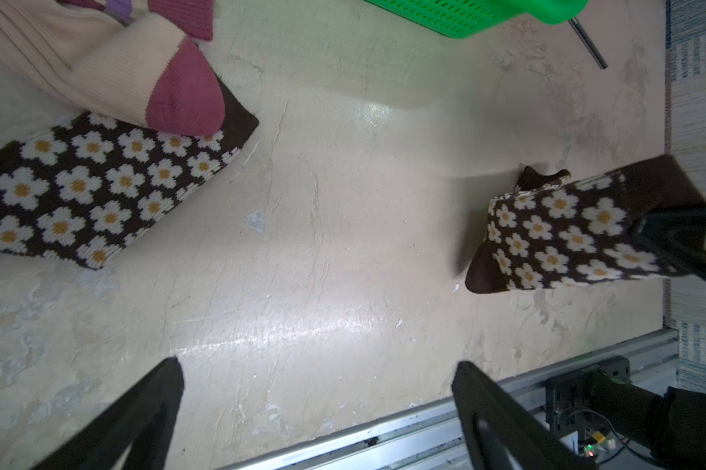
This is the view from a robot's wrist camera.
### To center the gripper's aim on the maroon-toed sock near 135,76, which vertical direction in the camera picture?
Up.

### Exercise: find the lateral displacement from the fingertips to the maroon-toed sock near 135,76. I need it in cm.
Left 11.3 centimeters.

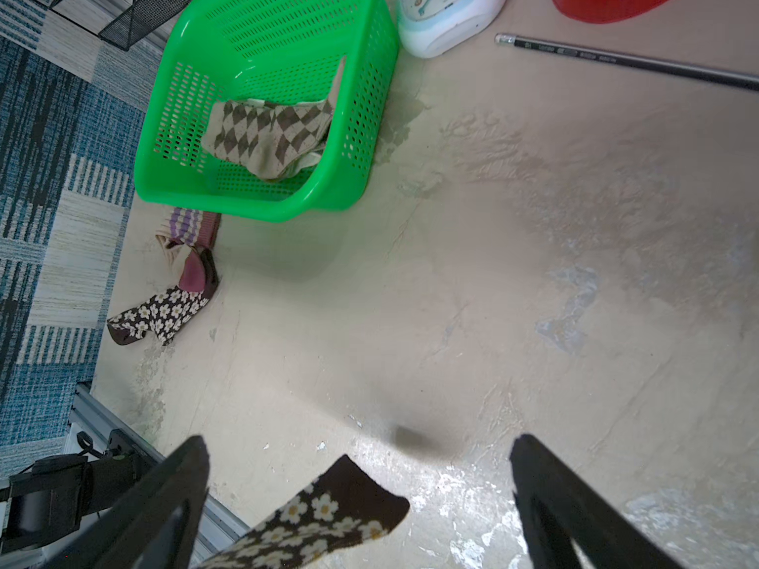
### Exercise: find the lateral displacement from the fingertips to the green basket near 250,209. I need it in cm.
Left 10.2 centimeters.

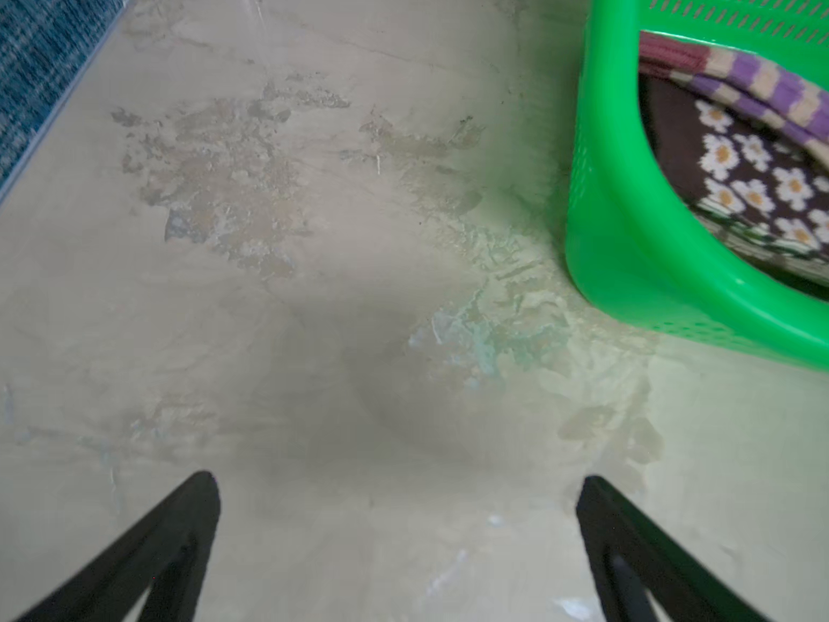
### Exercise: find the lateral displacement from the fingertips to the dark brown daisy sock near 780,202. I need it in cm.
Right 17.0 centimeters.

